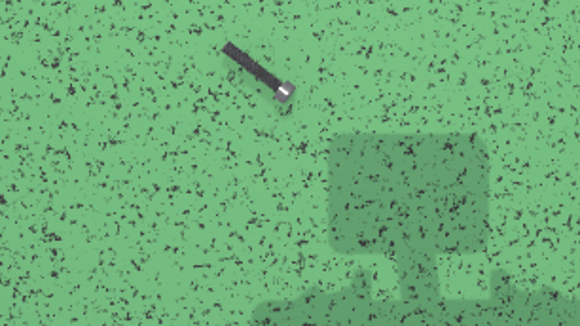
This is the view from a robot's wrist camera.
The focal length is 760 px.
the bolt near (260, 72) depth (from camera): 12.9 inches
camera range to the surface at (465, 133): 13.0 inches
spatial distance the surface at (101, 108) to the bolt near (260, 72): 2.8 inches
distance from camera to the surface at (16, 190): 13.7 inches
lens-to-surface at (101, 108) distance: 13.4 inches
